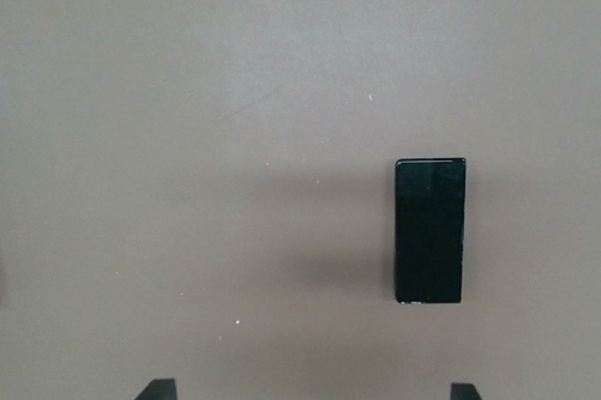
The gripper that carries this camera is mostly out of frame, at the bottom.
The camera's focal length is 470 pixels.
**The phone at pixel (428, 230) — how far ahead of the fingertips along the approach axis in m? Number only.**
0.324

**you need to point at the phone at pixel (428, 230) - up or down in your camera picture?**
up

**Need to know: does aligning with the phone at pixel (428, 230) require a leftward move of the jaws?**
No

